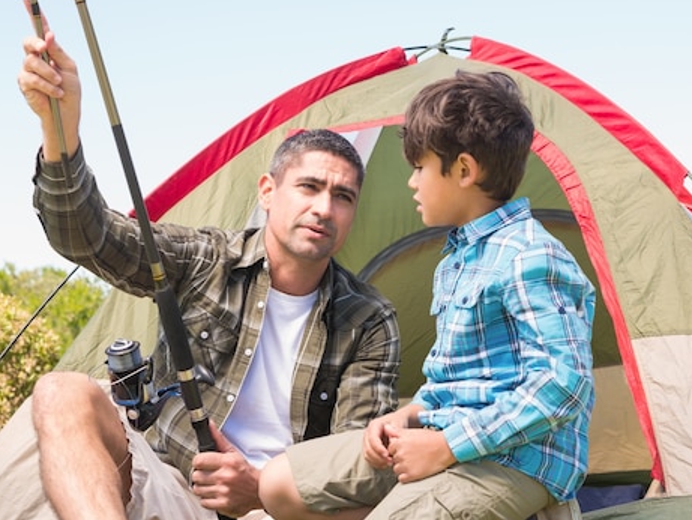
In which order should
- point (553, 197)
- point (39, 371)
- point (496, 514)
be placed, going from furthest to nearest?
point (39, 371) > point (553, 197) > point (496, 514)

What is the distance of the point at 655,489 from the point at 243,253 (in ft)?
4.32

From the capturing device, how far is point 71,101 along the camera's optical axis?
2.68 metres

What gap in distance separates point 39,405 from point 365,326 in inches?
33.6

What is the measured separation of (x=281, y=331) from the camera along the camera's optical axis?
3248 mm

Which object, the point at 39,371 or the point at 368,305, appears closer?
the point at 368,305

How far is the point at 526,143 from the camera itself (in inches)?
104

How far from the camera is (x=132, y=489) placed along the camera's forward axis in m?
2.93

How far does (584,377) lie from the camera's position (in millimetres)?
2371

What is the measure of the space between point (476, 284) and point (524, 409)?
284mm

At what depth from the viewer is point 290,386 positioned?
10.4 ft

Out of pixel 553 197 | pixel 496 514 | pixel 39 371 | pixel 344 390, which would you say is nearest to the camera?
pixel 496 514

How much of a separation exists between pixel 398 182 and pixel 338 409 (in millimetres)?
1716

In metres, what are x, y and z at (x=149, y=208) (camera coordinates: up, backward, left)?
(0.17, -4.00, 0.63)

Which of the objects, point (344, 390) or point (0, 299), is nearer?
point (344, 390)

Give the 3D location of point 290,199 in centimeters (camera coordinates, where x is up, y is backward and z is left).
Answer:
(16, -317, 14)

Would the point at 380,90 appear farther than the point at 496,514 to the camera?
Yes

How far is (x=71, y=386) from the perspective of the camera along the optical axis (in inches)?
112

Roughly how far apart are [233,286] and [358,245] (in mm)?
1507

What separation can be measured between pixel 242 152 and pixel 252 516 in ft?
4.45

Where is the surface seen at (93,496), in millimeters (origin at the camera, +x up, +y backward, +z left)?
(-516, -2727, 550)

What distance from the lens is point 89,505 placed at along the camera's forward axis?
271 centimetres

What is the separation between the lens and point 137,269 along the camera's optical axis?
10.2 feet
